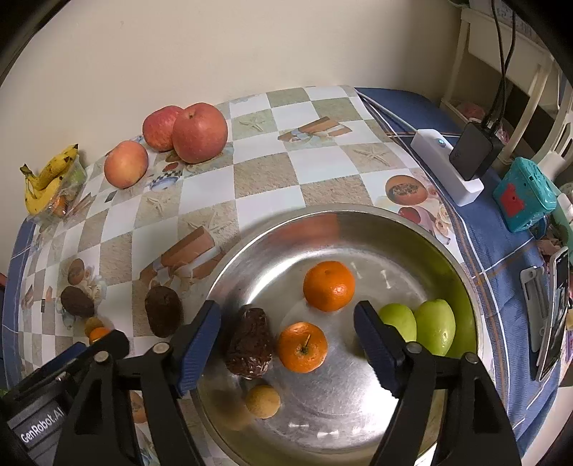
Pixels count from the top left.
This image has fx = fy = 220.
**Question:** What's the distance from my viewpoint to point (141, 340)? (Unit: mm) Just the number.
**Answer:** 170

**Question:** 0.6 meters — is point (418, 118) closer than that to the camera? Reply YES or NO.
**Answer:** YES

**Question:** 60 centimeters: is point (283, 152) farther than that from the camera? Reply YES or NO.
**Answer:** NO

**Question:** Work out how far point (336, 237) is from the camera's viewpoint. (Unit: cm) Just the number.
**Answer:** 18.6

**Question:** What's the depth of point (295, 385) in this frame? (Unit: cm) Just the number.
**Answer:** 14.8

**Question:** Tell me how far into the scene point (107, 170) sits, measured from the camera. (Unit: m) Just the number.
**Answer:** 0.223

